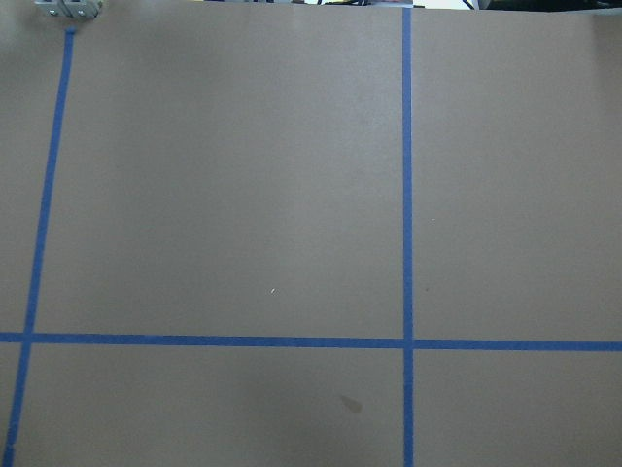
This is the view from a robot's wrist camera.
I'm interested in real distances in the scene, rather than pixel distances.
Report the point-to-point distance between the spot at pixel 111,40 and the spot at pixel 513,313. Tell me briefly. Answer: 55.5 centimetres or so.
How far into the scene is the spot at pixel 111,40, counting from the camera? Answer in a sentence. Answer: The camera is 53.0 centimetres from the spot at pixel 111,40.
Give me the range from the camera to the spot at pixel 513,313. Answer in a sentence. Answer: That's 48.2 centimetres.
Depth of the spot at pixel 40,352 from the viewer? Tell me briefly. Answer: Around 45.8 centimetres.
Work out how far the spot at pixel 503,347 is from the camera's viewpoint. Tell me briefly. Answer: Looks like 47.4 centimetres.
